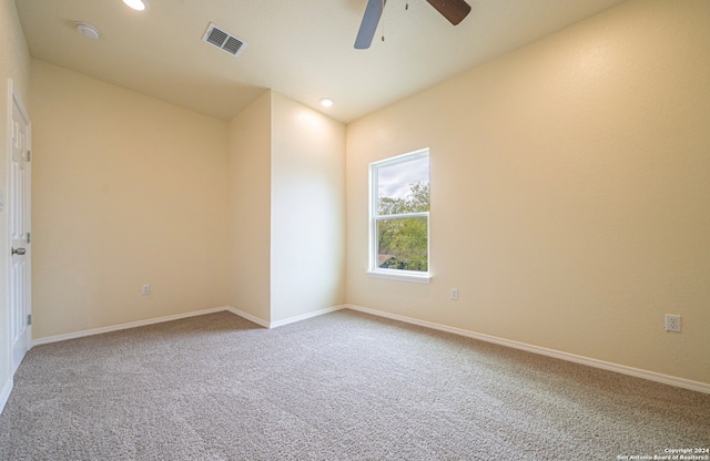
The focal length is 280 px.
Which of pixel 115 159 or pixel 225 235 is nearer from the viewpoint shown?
pixel 115 159

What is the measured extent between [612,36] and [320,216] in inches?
129

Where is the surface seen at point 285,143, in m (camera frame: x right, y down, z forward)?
(-0.86, -1.07, 3.43)

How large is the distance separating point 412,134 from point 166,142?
312cm

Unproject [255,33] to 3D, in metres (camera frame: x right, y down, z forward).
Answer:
(-0.86, -1.71, 2.41)

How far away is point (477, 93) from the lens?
2865mm

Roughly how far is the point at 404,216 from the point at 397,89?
1528mm

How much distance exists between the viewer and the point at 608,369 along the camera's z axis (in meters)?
2.14

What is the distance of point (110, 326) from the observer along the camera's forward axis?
10.1 feet

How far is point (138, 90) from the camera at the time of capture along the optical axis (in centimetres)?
328

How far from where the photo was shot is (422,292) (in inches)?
129

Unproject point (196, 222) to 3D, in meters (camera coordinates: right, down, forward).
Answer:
(-2.17, -0.11, 3.81)

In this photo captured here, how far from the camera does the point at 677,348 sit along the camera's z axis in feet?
6.28

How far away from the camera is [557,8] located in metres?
2.15

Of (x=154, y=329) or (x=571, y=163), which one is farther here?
(x=154, y=329)

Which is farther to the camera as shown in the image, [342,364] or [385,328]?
[385,328]

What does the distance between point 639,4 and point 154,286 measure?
5326mm

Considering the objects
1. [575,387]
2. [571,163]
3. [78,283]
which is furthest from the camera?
[78,283]

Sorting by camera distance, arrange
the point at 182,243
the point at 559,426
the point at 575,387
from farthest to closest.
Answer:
the point at 182,243
the point at 575,387
the point at 559,426

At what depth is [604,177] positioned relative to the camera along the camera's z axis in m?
2.19

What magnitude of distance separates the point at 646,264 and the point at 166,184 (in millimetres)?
4846

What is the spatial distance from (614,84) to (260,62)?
121 inches

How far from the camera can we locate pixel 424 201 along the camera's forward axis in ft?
11.2
